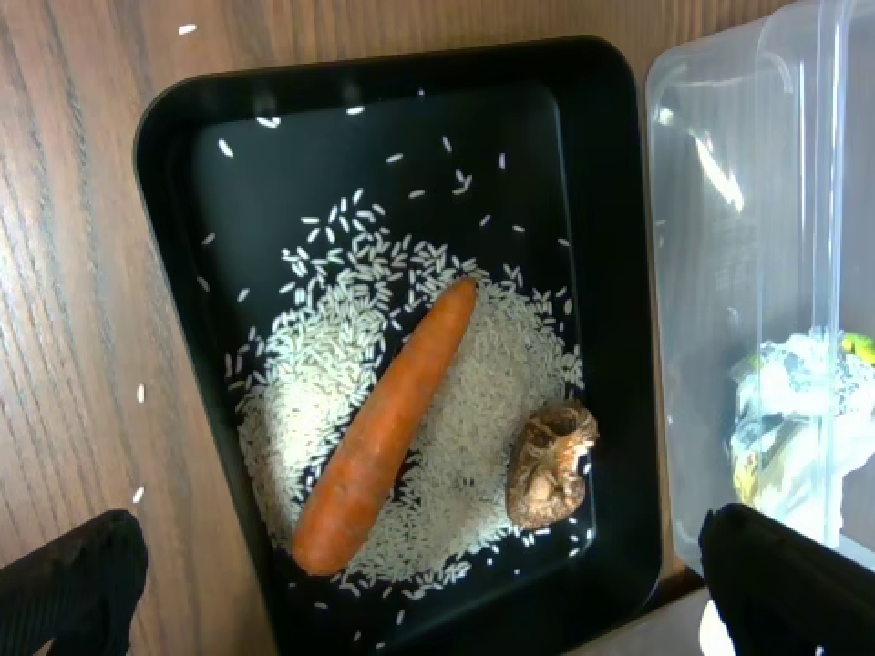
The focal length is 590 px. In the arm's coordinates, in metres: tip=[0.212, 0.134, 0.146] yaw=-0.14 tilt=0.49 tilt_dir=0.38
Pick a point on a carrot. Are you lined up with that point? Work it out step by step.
Carrot: at (350, 494)
Going straight down, the gripper lands at: (256, 337)
Error right in the picture ≈ 0.030 m
Error up in the picture ≈ -0.061 m
Picture right, in the arm's axes = (cos(yaw), sin(yaw)) = (cos(-0.14), sin(-0.14)) = (0.990, -0.140)
Picture up, in the arm's axes = (-sin(yaw), cos(yaw)) = (0.140, 0.990)
Move = error right × picture right + error up × picture up = 0.030 × (0.990, -0.140) + (-0.061) × (0.140, 0.990) = (0.021, -0.065) m
New position = tip + move = (0.212, 0.134) + (0.021, -0.065) = (0.233, 0.069) m
Distance to move = √(0.021² + (-0.065)²) = 0.068 m
Lined up (within 0.02 m)? 0.068 ≥ 0.02, so no
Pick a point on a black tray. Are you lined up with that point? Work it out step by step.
Black tray: at (533, 101)
Going straight down, the gripper lands at: (256, 337)
Error right in the picture ≈ 0.122 m
Error up in the picture ≈ 0.096 m
Picture right, in the arm's axes = (cos(yaw), sin(yaw)) = (cos(-0.14), sin(-0.14)) = (0.990, -0.140)
Picture up, in the arm's axes = (-sin(yaw), cos(yaw)) = (0.140, 0.990)
Move = error right × picture right + error up × picture up = 0.122 × (0.990, -0.140) + 0.096 × (0.140, 0.990) = (0.134, 0.078) m
New position = tip + move = (0.212, 0.134) + (0.134, 0.078) = (0.346, 0.212) m
Distance to move = √(0.134² + 0.078²) = 0.155 m
Lined up (within 0.02 m)? 0.155 ≥ 0.02, so no
